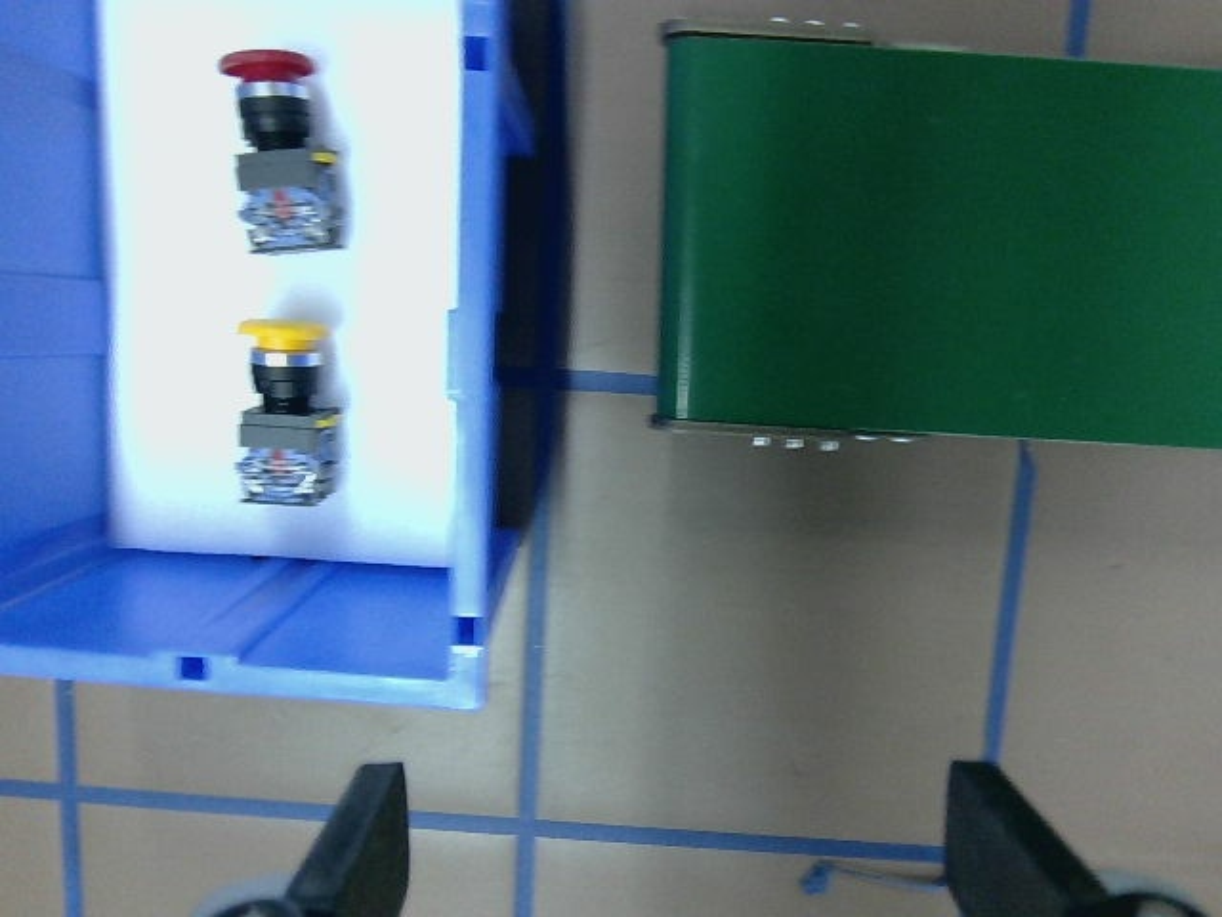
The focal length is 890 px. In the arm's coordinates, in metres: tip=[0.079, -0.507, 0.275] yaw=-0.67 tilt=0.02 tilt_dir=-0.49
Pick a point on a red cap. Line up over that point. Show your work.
Red cap: pixel (249, 65)
Where the gripper would land: (636, 514)
Offset right in the image ≈ -0.150 m
Offset up in the image ≈ 0.195 m
Image right, in the arm's axes = (cos(yaw), sin(yaw)) = (cos(-0.67), sin(-0.67)) = (0.784, -0.621)
Image up, in the arm's axes = (-sin(yaw), cos(yaw)) = (0.621, 0.784)
Move = offset right * image right + offset up * image up = -0.150 * (0.784, -0.621) + 0.195 * (0.621, 0.784) = (0.003, 0.246) m
Target = tip + move = (0.079, -0.507) + (0.003, 0.246) = (0.082, -0.261) m
Length of the move = sqrt(0.003^2 + 0.246^2) = 0.246 m
Already lined up (within 0.02 m)? 0.246 >= 0.02, so no
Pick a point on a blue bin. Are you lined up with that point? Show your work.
Blue bin: pixel (90, 610)
Where the gripper would land: (636, 514)
Offset right in the image ≈ -0.217 m
Offset up in the image ≈ -0.015 m
Image right, in the arm's axes = (cos(yaw), sin(yaw)) = (cos(-0.67), sin(-0.67)) = (0.784, -0.621)
Image up, in the arm's axes = (-sin(yaw), cos(yaw)) = (0.621, 0.784)
Move = offset right * image right + offset up * image up = -0.217 * (0.784, -0.621) + (-0.015) * (0.621, 0.784) = (-0.179, 0.123) m
Target = tip + move = (0.079, -0.507) + (-0.179, 0.123) = (-0.100, -0.384) m
Length of the move = sqrt((-0.179)^2 + 0.123^2) = 0.217 m
Lined up (within 0.02 m)? 0.217 >= 0.02, so no
